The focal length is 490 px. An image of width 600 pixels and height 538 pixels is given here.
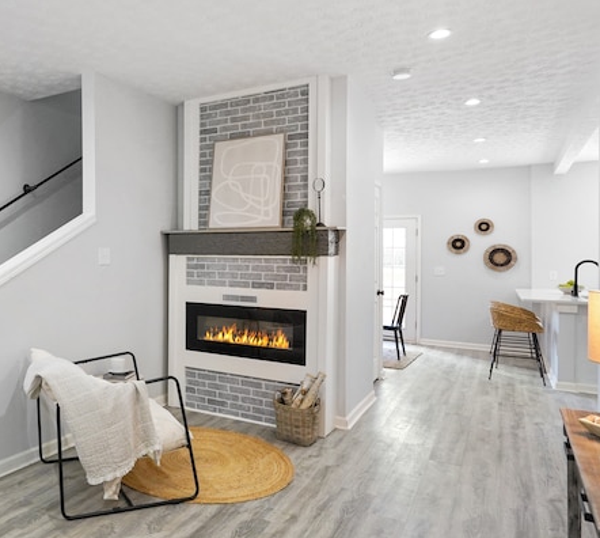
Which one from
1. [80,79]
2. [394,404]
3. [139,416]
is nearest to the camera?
[139,416]

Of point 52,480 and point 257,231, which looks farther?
point 257,231

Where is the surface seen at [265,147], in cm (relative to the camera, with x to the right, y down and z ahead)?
(-28, -97, 387)

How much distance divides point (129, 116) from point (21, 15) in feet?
4.08

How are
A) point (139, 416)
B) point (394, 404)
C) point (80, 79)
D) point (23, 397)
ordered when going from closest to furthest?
point (139, 416)
point (23, 397)
point (80, 79)
point (394, 404)

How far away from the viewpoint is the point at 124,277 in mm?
3847

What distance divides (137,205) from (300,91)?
62.8 inches

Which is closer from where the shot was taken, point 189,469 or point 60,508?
point 60,508

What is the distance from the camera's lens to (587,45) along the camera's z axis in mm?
3116

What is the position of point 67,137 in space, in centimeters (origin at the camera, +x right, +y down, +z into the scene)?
(-221, -125, 452)

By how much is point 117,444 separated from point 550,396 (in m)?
4.13

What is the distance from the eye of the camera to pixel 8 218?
13.2ft

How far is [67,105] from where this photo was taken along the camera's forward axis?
4415mm

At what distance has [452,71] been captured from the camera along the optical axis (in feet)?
11.6

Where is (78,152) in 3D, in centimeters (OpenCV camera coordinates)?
(-214, -112, 459)

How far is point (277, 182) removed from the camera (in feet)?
12.5

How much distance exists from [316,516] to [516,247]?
5646 mm

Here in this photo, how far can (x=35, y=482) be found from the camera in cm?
284

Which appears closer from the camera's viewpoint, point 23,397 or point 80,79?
point 23,397

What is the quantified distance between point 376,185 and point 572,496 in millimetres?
3397

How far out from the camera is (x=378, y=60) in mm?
3359

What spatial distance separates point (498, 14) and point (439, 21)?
31 centimetres

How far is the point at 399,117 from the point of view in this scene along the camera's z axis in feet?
15.4
